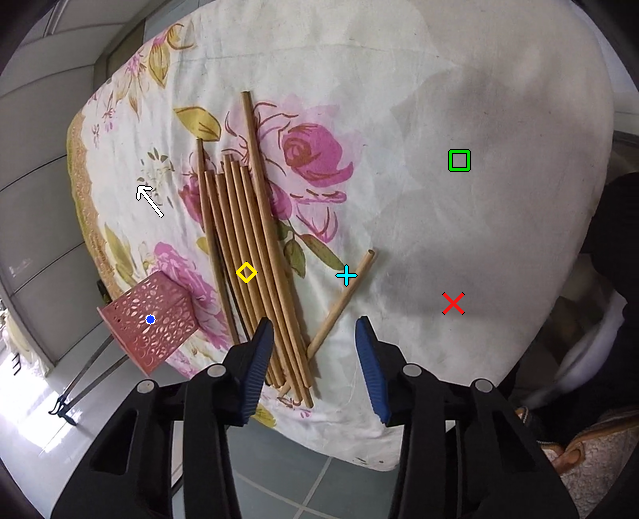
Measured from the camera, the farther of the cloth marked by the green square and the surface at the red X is the surface at the red X.
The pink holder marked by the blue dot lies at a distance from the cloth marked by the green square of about 289 mm.
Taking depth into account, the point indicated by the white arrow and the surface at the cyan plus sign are 238 mm apart.
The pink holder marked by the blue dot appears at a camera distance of 214 mm.
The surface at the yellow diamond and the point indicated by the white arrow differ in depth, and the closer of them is the surface at the yellow diamond.
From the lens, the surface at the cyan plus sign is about 148 mm away.
